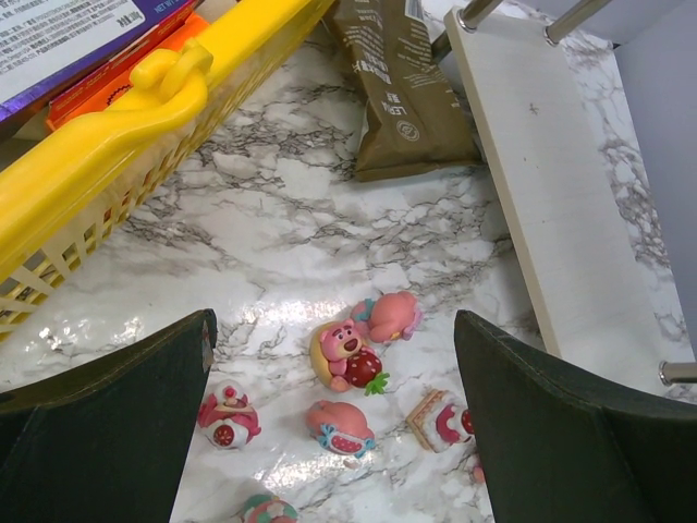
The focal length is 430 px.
**How far the fingers are from the pink bear toy at (390, 318)?**
22.4cm

**How far are the fingers' ends from the yellow basket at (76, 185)?**
8.6cm

**Tell me the sideways offset of the strawberry at (364, 365) relative to the end effector.**
1.7cm to the right

**After a 20cm push forward along its pointing axis, is the end effector still shy of the strawberry at (364, 365)?**
no

